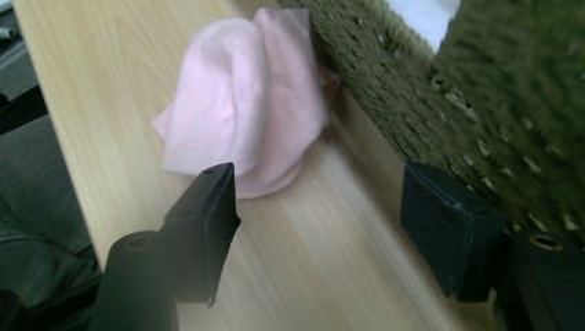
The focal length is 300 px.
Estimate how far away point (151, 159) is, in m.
0.182
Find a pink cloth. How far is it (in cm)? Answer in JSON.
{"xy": [244, 117], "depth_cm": 13.1}
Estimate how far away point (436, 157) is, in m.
0.110
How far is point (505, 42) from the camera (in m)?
0.061
